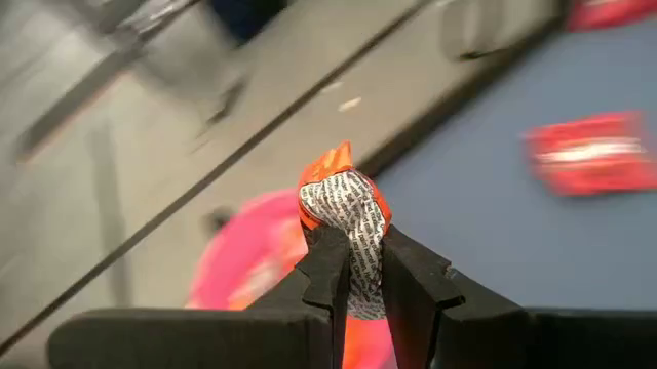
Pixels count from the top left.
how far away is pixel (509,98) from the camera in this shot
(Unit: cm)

33.7 cm

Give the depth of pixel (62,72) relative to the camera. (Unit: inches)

126.1 in

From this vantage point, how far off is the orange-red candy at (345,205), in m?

0.102 m

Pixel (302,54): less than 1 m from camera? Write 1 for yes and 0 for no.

0

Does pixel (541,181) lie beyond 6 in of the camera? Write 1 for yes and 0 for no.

1

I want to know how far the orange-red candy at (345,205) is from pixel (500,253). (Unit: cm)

23.0 cm

